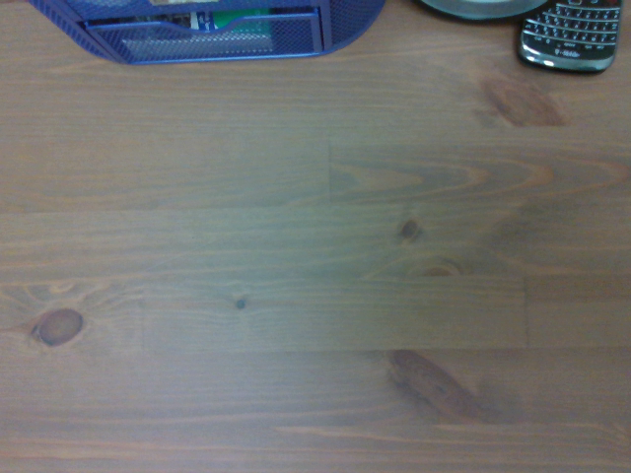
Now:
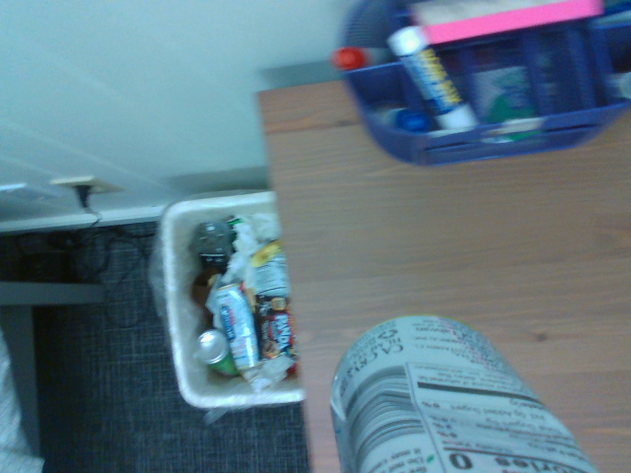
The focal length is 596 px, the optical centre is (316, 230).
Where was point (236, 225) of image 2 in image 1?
hidden
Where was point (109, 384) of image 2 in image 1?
out of view
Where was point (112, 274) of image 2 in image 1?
out of view
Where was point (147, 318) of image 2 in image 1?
out of view
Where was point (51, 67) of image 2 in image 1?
out of view
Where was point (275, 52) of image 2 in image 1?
out of view
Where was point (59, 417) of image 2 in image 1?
out of view
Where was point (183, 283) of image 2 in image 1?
out of view
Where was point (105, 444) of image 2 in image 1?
out of view
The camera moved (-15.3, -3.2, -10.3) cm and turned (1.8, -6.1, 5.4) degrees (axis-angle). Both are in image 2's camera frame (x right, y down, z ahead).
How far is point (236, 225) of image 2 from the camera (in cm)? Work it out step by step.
Match in image 1: hidden, so can't triangulate
Estimated depth ≈ 110.7 cm
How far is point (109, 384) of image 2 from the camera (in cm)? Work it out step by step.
Match in image 1: out of view, so can't triangulate
Estimated depth ≈ 141.9 cm
